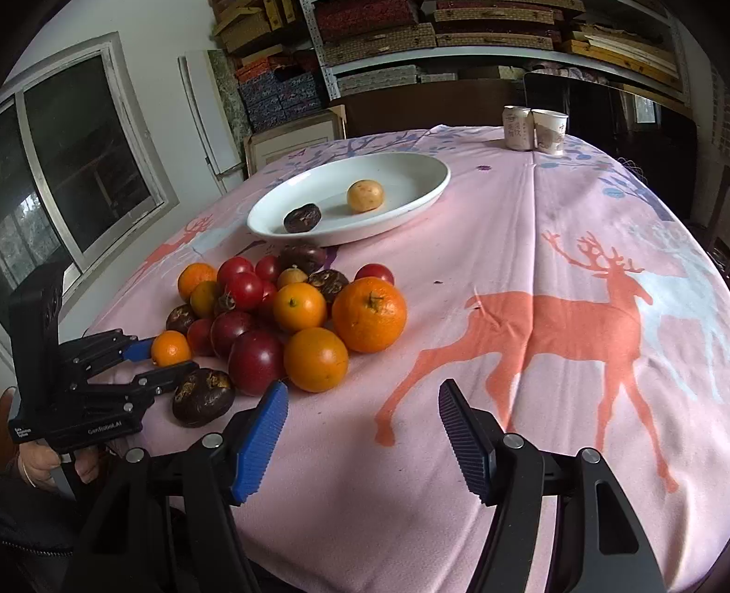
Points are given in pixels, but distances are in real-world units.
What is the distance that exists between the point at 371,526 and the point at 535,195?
1.197ft

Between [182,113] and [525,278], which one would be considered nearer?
[525,278]

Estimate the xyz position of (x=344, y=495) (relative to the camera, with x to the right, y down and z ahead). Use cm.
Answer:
(-0.9, 8.9, 10.6)

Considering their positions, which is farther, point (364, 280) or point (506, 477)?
point (364, 280)

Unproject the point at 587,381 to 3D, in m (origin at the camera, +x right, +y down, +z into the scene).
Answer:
(0.125, 0.046, 0.119)

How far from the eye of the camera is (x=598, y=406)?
0.105 m

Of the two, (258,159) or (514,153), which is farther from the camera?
(258,159)

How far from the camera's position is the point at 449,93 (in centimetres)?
101.2

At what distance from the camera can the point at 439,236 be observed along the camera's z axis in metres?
0.268

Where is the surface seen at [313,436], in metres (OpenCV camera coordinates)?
(-0.027, 0.073, 0.135)

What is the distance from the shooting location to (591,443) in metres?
0.093

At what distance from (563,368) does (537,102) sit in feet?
4.087

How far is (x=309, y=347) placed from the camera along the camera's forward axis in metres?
0.152

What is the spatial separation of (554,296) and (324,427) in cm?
17.7

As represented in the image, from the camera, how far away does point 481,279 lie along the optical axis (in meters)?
0.206

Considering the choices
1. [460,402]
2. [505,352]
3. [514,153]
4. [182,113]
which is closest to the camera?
[460,402]

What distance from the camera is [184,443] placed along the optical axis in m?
0.138

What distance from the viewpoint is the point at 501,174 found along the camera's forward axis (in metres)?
0.361

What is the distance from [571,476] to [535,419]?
2.55 inches

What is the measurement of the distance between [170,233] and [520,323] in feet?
5.004

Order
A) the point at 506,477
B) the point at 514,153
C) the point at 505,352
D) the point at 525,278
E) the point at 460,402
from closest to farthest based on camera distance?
the point at 506,477 → the point at 460,402 → the point at 505,352 → the point at 525,278 → the point at 514,153

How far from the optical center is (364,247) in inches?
10.94

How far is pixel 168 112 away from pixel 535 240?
1690 millimetres
